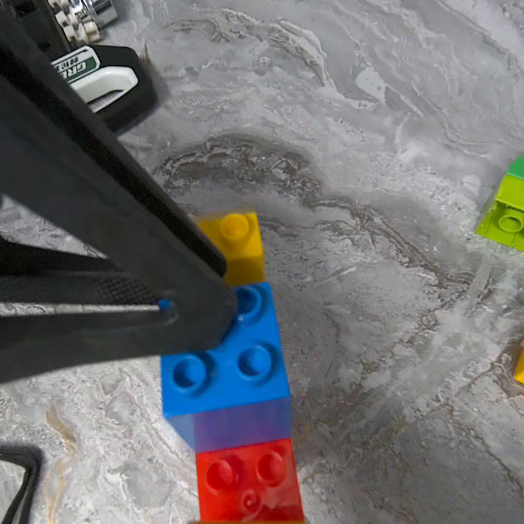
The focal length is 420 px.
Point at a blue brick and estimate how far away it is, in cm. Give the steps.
Location: (224, 385)
Endpoints: (162, 379), (283, 359)
Apparent size = √((283 − 162)² + (379 − 359)²) = 123 px
Physical size ≈ 3.0 cm
Depth = focal length × physical size / apparent size = 420 × 3.0 / 123 = 10.2 cm
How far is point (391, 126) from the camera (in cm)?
30.9
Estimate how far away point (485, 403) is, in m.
0.230
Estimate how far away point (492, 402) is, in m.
0.230
